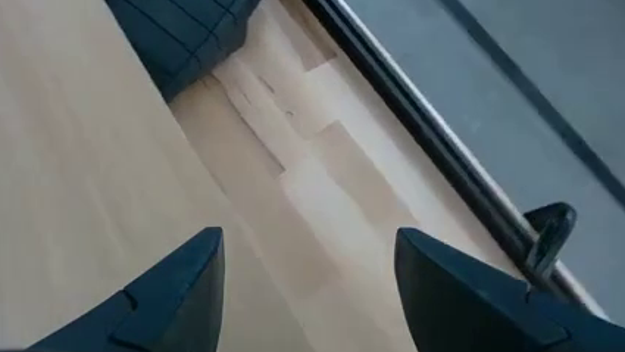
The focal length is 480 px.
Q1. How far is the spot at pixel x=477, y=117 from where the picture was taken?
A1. roughly 1.61 m

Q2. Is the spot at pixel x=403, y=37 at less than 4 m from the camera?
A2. yes

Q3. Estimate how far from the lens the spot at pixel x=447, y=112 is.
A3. roughly 1.58 m

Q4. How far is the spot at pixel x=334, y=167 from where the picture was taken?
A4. roughly 0.43 m

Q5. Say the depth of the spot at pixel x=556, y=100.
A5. roughly 1.73 m

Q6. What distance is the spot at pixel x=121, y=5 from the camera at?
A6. roughly 0.37 m

